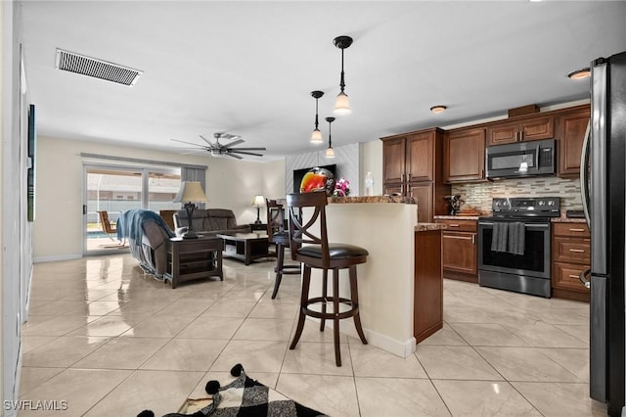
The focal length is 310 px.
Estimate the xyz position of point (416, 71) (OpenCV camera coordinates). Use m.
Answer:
(1.01, -1.34, 3.01)

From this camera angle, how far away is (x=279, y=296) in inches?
134

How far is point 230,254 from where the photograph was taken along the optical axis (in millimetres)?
5664

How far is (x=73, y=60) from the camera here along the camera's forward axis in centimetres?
275

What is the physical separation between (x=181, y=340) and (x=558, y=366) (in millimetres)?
2497

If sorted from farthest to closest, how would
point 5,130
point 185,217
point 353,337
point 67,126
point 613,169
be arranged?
point 185,217, point 67,126, point 353,337, point 613,169, point 5,130

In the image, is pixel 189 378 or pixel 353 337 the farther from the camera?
pixel 353 337

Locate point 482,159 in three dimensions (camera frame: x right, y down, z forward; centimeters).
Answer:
(233, -68, 422)

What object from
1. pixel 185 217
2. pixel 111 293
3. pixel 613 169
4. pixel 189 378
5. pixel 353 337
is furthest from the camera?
pixel 185 217

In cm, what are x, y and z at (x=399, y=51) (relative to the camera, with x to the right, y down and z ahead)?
(73, -133, 260)

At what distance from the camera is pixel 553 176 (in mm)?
3799

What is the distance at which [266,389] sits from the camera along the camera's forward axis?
1.62 metres

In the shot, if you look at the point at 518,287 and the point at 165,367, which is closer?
the point at 165,367

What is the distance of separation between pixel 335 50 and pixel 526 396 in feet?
8.75

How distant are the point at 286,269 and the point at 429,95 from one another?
9.36 ft

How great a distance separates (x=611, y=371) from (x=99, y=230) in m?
7.74

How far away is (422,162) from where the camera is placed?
4.66m

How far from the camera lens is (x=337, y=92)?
11.6 feet

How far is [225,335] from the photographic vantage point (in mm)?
2330

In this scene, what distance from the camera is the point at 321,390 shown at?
163 cm

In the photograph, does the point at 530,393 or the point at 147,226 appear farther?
the point at 147,226

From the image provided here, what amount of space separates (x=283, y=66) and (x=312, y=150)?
166 inches

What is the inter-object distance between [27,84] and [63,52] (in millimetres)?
1065
